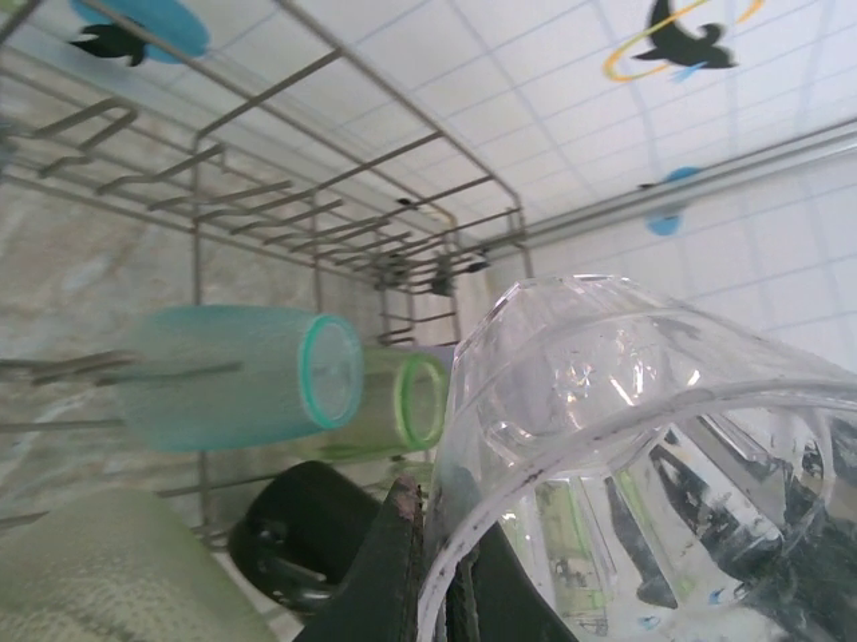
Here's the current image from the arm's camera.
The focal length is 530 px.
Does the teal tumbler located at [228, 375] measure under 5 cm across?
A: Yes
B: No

B

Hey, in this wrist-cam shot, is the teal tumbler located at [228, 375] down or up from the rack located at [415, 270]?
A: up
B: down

B

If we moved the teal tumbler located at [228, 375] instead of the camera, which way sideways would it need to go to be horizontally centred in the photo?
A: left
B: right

B

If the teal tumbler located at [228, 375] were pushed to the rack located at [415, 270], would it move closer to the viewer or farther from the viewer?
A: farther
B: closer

A

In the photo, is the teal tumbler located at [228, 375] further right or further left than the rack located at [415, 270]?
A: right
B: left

B

